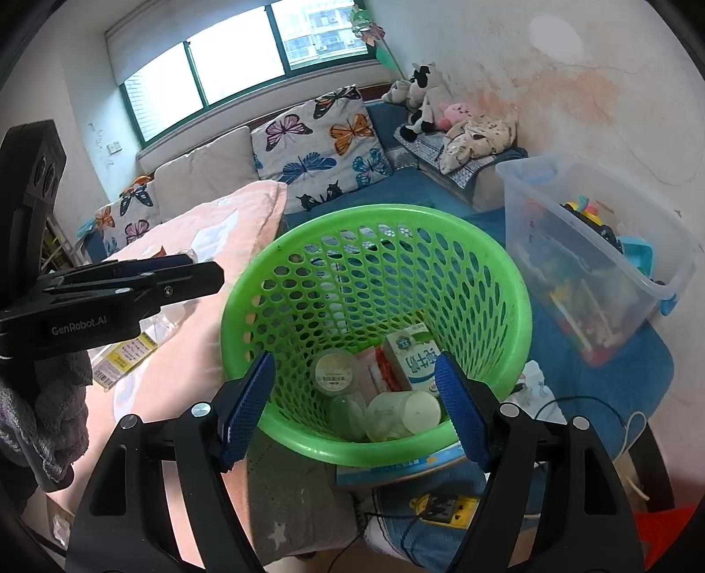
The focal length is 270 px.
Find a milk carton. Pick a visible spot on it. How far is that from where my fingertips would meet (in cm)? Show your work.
Where the fingertips would meet: pixel (357, 359), depth ≈ 12.9 cm
Milk carton: pixel (414, 362), depth ≈ 34.3 cm
Ahead = object depth - fingertip depth = 34.3 - 12.9 = 21.4 cm
Right of the fingertips ≈ 7.8 cm
Down from the fingertips ≈ 6.6 cm
Distance = √(ahead² + right² + down²) = √(21.4² + 7.8² + 6.6²) = 23.7 cm
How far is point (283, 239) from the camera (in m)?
0.296
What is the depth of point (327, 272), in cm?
34.1
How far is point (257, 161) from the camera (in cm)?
107.9
